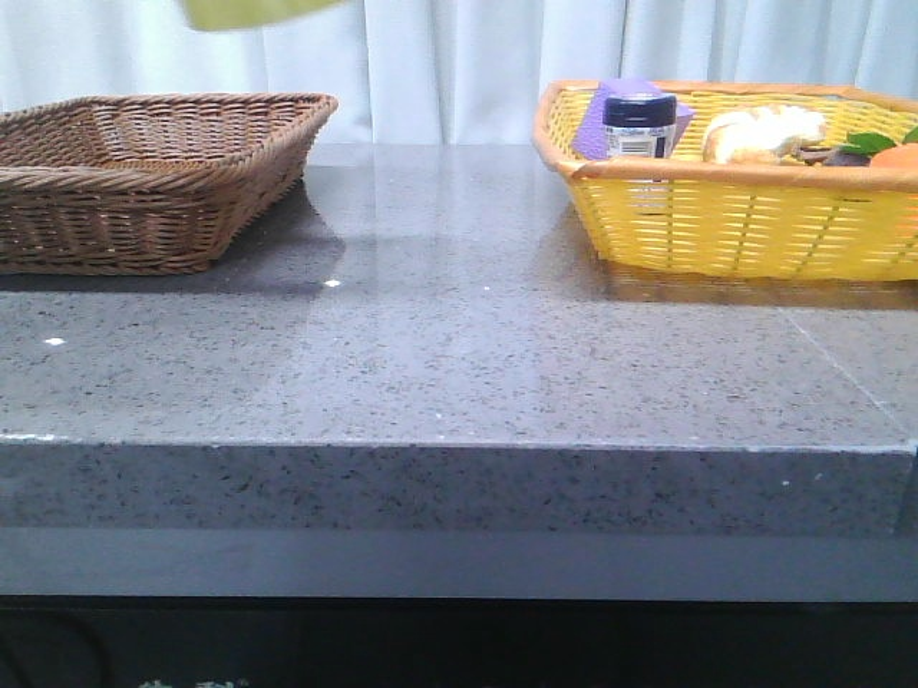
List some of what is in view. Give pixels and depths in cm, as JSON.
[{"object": "purple box", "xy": [590, 144], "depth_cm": 57.9}, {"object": "yellow plastic woven basket", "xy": [694, 215], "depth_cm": 34.7}, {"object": "small dark-capped jar", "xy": [641, 126], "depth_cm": 46.9}, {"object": "dark brown item in basket", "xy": [835, 158], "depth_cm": 53.2}, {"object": "white bread roll", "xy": [755, 135], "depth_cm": 58.1}]
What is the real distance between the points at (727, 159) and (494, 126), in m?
0.338
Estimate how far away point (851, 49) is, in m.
0.824
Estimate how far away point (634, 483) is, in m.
0.255
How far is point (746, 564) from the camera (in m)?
0.294
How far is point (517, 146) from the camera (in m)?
0.849
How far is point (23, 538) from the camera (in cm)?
29.3
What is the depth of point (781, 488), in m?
0.254
